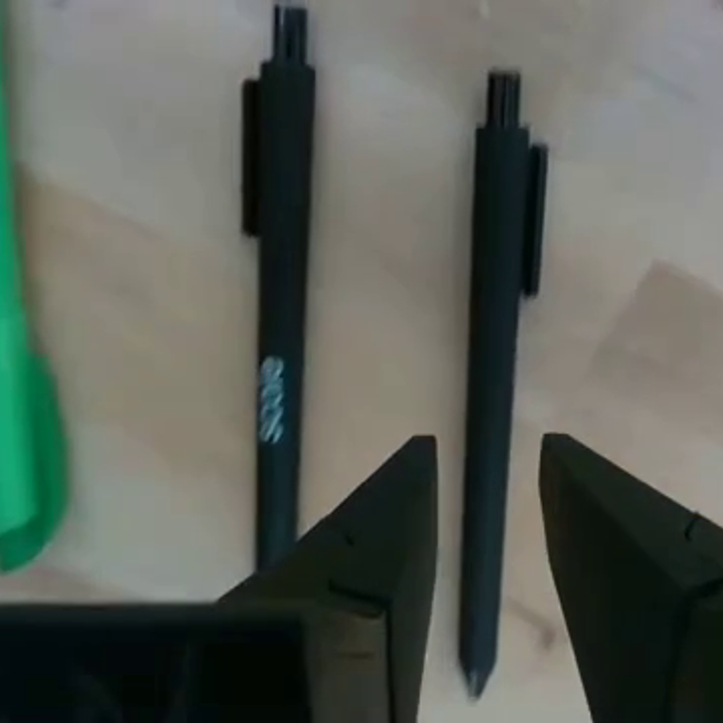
What's the remaining forward stroke to the black pen at (x=505, y=211)? Reply in plain English. The forward offset of the black pen at (x=505, y=211) from the gripper's fingertips along the approach axis is 3.2 cm.
Looking through the wrist camera, do I go up or down to face the black pen at (x=505, y=211) head-on? Reply in plain English. To be aimed dead at the black pen at (x=505, y=211), I should move in my camera view up.
Is the green pen at (x=13, y=388) on the left or right of the gripper as seen in the photo? Reply in plain English. In the photo, the green pen at (x=13, y=388) is found to the left of the gripper.
What depth does the camera see the green pen at (x=13, y=388) at? Reply in plain English. The distance between the camera and the green pen at (x=13, y=388) comes out to 13.8 cm.
In the tool frame, what's the up/down move from the current aim to the green pen at (x=13, y=388)? Reply in plain English. Measured in the wrist cam image, the green pen at (x=13, y=388)'s vertical distance from the end effector's aim line is 0.2 cm up.
